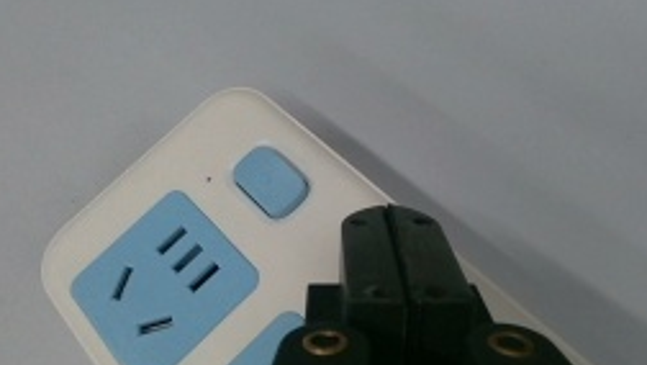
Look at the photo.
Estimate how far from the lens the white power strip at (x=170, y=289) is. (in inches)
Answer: 4.8
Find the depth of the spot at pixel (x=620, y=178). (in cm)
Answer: 13.9
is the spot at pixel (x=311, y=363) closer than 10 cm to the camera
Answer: yes
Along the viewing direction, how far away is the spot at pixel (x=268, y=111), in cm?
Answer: 13.7
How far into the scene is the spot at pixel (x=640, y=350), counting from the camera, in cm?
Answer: 12.2
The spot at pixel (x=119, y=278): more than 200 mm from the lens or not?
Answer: no
